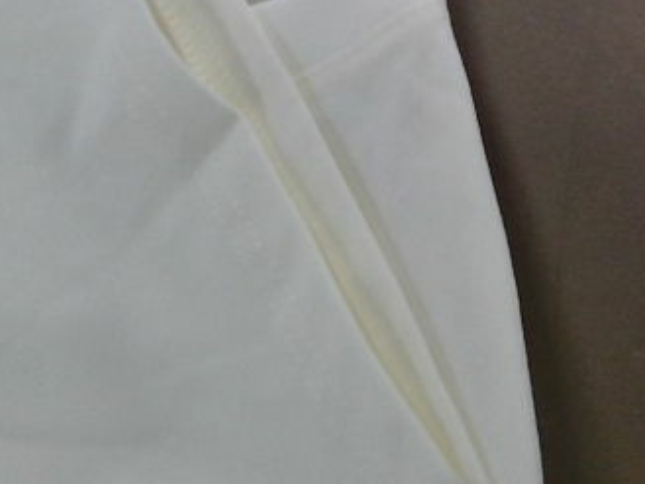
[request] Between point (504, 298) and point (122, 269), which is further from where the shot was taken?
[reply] point (122, 269)
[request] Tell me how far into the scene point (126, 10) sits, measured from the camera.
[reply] approx. 0.226 metres
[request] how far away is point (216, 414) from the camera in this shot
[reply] approx. 0.221 metres
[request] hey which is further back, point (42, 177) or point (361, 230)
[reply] point (42, 177)
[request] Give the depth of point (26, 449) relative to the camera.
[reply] approx. 0.239 metres
